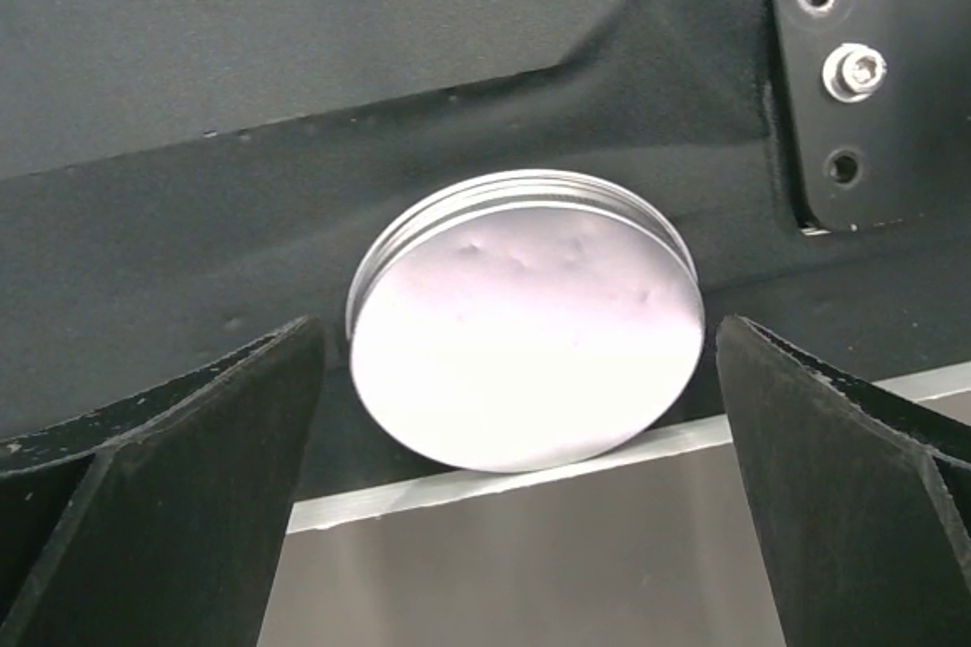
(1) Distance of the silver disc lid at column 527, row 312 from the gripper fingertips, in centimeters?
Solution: 0.6cm
